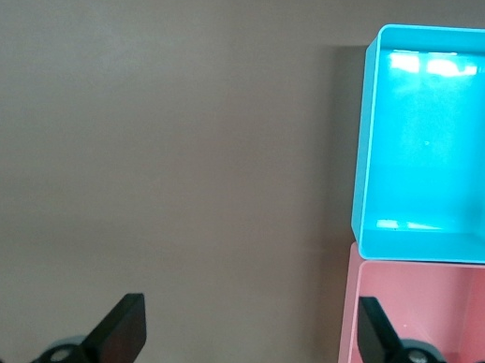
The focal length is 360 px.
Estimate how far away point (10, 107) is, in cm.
57.3
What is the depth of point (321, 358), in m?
0.656
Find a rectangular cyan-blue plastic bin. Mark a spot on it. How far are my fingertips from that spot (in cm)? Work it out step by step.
Where the fingertips would meet: pixel (254, 304), depth ≈ 16.4 cm
Rectangular cyan-blue plastic bin: pixel (456, 105), depth ≈ 57.6 cm
Ahead = object depth − fingertip depth = 57.6 − 16.4 = 41.2 cm
Right of the fingertips ≈ 29.5 cm
Down from the fingertips ≈ -16.8 cm
Total distance = √(ahead² + right² + down²) = √(41.2² + 29.5² + (-16.8)²) = 53.4 cm
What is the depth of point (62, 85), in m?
0.568
